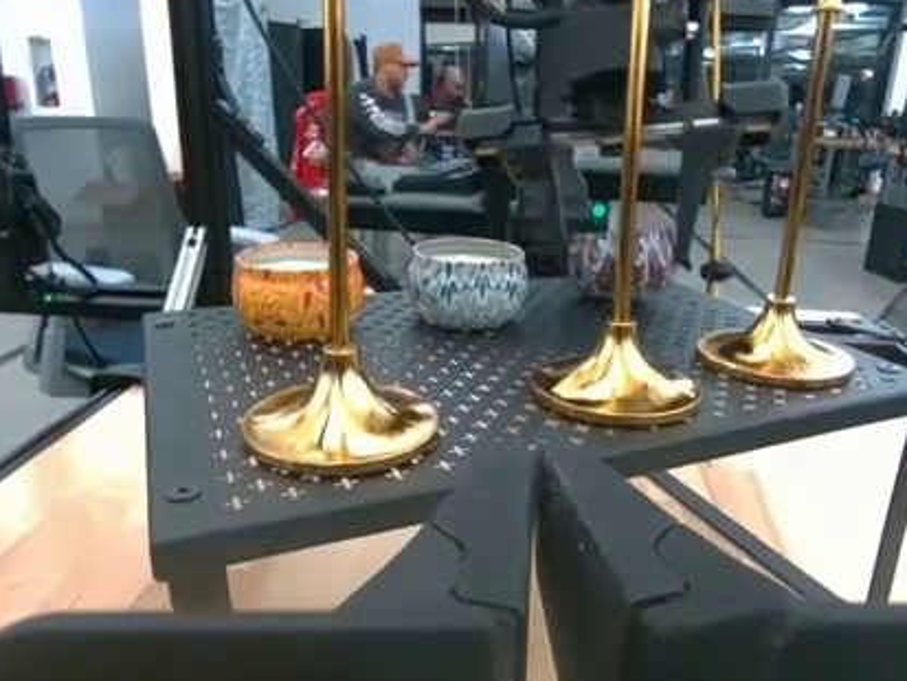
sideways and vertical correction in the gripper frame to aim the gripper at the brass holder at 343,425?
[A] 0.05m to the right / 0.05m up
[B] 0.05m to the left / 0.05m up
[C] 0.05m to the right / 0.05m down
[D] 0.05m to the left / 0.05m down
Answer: [D] 0.05m to the left / 0.05m down
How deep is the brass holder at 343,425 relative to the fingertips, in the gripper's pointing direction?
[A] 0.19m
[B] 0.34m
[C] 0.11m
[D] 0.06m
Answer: [C] 0.11m
